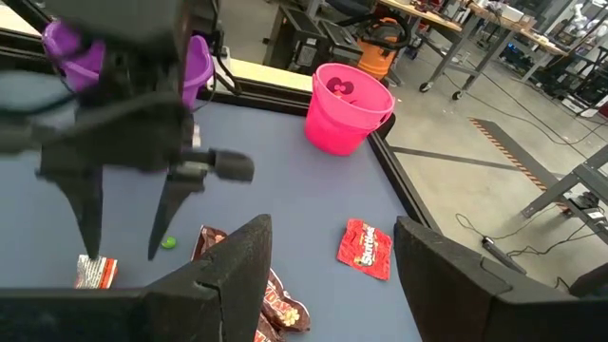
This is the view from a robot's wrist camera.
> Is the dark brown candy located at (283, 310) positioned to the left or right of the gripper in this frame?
Left
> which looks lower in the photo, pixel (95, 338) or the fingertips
Pixel (95, 338)
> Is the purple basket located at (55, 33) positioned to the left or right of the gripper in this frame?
Left
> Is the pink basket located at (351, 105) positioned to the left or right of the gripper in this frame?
Right
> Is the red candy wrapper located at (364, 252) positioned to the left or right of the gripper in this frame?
Right
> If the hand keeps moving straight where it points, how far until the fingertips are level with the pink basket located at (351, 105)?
388 mm
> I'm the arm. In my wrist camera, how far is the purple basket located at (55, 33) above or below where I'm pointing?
Up: 80 mm
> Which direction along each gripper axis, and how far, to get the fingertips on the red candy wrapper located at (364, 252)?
Right: 68 mm; down: 192 mm; forward: 258 mm
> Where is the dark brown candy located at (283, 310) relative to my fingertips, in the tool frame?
Left: 34 mm; down: 182 mm; forward: 145 mm
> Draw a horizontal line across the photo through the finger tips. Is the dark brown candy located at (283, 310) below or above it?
Below
